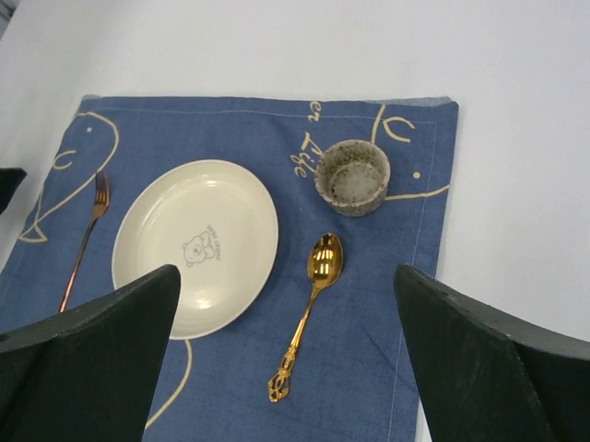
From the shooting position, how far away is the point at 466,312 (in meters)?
0.10

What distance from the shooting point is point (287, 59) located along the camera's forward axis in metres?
0.47

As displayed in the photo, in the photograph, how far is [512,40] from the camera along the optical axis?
38.5cm

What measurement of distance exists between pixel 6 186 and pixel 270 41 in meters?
0.40

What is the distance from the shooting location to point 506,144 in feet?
1.15

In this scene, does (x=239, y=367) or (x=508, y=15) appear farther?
(x=508, y=15)

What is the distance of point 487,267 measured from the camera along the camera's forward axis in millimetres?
319

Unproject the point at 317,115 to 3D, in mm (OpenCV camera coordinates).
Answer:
(26, -125, 416)

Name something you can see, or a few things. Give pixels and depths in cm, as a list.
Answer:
- fork (83, 246): 45.8 cm
- plate (195, 247): 40.8 cm
- mat (369, 350): 31.9 cm
- cup (351, 176): 38.0 cm
- spoon (306, 320): 34.5 cm

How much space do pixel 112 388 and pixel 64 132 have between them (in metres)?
0.58

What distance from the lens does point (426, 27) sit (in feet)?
1.39

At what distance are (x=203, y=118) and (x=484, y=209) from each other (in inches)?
13.72

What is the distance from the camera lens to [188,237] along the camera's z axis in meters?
0.41

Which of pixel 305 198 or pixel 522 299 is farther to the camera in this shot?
pixel 305 198

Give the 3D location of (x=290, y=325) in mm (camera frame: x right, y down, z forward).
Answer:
(-4, 98, 348)

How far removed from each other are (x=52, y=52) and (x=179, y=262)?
51.4 cm

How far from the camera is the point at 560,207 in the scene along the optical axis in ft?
1.04

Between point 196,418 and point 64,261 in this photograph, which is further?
point 64,261
